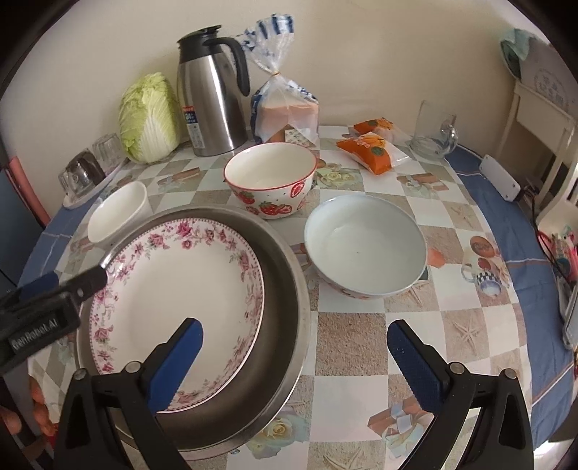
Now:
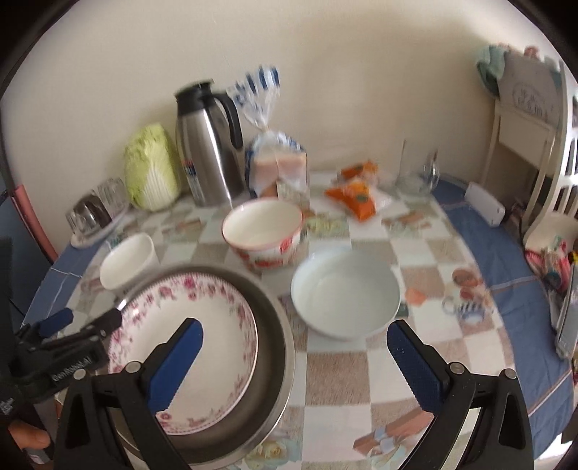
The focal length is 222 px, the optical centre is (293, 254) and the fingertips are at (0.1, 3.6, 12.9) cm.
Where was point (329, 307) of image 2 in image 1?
[346, 259]
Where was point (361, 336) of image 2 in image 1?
[380, 295]
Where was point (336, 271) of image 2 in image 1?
[354, 220]
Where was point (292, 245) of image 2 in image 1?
[303, 190]
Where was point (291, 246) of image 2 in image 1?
[302, 191]
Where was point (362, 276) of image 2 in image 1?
[382, 228]
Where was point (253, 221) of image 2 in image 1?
[260, 164]
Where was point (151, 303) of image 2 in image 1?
[140, 255]
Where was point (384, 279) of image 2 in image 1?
[407, 233]
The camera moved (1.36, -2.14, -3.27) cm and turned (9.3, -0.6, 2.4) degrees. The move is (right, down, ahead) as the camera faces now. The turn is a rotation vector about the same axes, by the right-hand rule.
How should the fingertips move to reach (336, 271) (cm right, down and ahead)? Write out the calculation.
Same point in image 1: (354, 220)
Lens distortion: small
Without the rotation = (354, 220) rotated by (-9.3, 0.6, -2.4) degrees = (355, 254)
Parallax in x = 355 - 336 = 19 px
Pixels from centre = 355 - 293 = 62 px
Depth = (focal length * move right - pixels from centre * move ahead) / parallax = (222 * 1.36 - 62 * (-3.27)) / 19 = (301.92 - (-202.74)) / 19 = 504.66 / 19 = 26.6 cm
Right of the camera ≈ 5.3 cm
Down from the camera ≈ 2.1 cm
Offset = (right, down, depth) - fingertips = (5.3, 2.1, 26.6) - (0.1, 3.6, 12.9) = (5.2, -1.5, 13.7) cm
Between the fingers? no
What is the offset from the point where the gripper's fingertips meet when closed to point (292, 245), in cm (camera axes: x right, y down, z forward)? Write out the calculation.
Same point in image 1: (303, 190)
Lens distortion: too large to triangulate
Depth by eye ≈ 28.9 cm
Right of the camera = (x - centre x) * depth / focal length = (292 - 293) * 28.9 / 222 = -0.1 cm
Down from the camera = (y - centre y) * depth / focal length = (245 - 254) * 28.9 / 222 = -1.2 cm
Offset = (right, down, depth) - fingertips = (-0.1, -1.2, 28.9) - (0.1, 3.6, 12.9) = (-0.2, -4.8, 16.0) cm
Between the fingers? no
